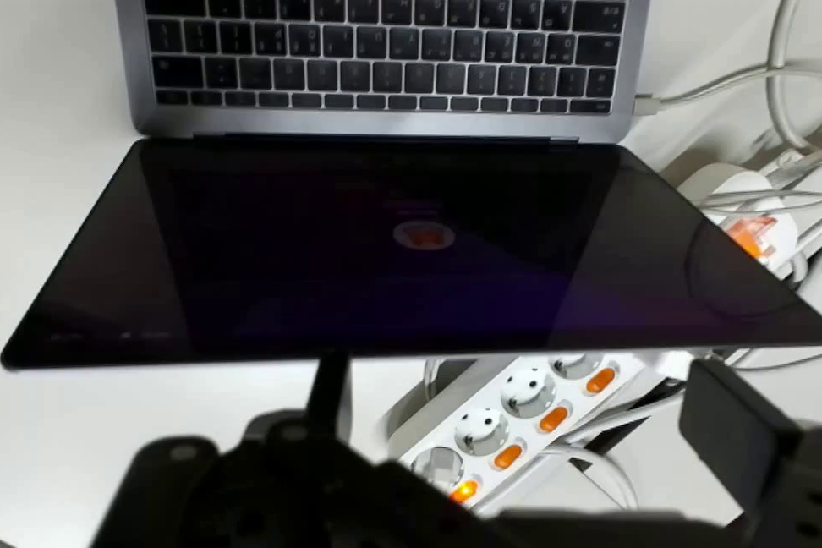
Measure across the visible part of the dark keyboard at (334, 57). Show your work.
True size ≈ 27.3 cm
Edges: (151, 57), (618, 57)
Size in the image = 618 - 151 = 467 px
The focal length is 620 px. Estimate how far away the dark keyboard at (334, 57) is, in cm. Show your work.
Distance from the camera = focal length × true size / size in the image = 620 × 27.3 / 467 = 36.2 cm
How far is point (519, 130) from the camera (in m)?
0.388
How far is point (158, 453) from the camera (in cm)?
10.5
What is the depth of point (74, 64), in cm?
34.4
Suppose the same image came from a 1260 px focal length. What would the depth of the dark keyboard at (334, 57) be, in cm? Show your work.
Distance from the camera = focal length × true size / size in the image = 1260 × 27.3 / 467 = 73.7 cm
